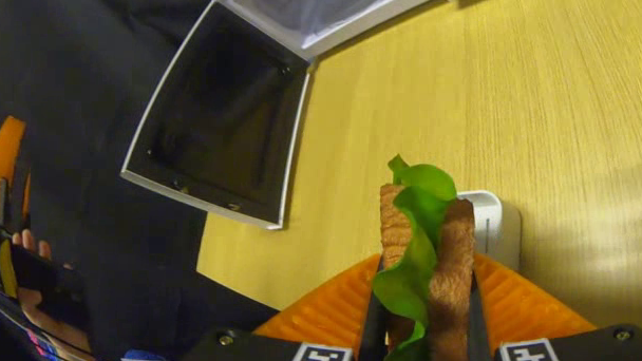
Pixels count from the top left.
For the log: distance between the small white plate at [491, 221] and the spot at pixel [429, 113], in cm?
17.3 centimeters.

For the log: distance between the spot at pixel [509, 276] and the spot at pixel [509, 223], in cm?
11.2 centimeters.

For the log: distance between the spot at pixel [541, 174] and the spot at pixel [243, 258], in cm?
46.3 centimeters.

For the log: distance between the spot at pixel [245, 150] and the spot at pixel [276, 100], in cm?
11.1 centimeters.

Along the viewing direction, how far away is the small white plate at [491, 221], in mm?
205 millimeters.

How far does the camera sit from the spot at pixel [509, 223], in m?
0.208 meters.

